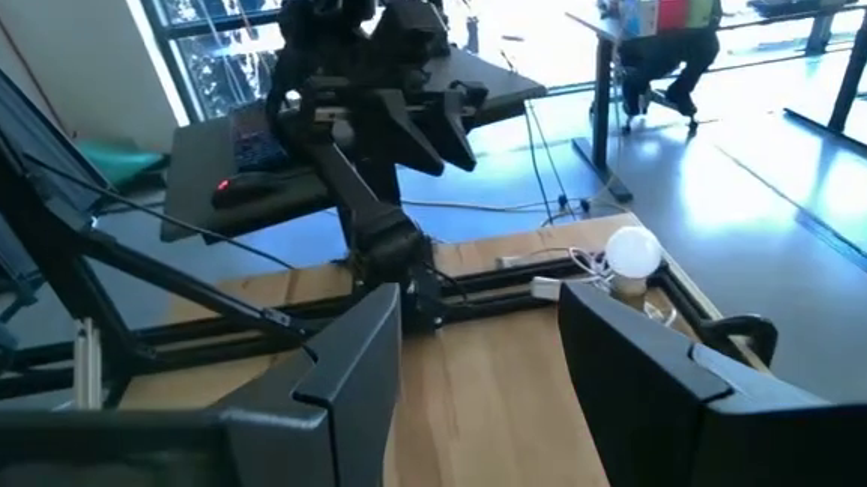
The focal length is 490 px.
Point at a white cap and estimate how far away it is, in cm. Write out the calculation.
Location: (634, 251)
Endpoints: (606, 253), (661, 253)
Size in the image = 661 - 606 = 55 px
Actual size ~ 5.8 cm
Depth = focal length * actual size / size in the image = 490 * 5.8 / 55 = 51.7 cm
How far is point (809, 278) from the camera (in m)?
1.846
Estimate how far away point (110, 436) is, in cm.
3.4
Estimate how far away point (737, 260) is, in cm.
197.2
